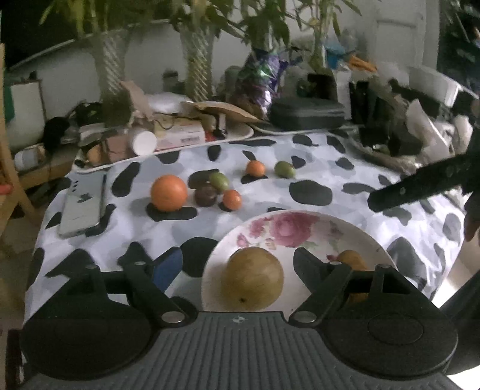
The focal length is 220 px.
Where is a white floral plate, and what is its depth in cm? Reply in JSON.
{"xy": [280, 232], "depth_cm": 26.2}
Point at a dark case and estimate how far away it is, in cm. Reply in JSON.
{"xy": [290, 114], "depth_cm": 50.7}
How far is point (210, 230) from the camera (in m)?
0.28
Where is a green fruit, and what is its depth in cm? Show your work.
Location: (284, 168)
Endpoints: (274, 167), (295, 171)
Span in the image = √((295 − 274)² + (171 − 167)²) = 21 px
True span ≈ 3.7 cm
Distance = focal length × true span ÷ span in the image = 220 × 3.7 ÷ 21 = 38.8 cm
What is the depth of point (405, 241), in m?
0.25
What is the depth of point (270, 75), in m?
0.52
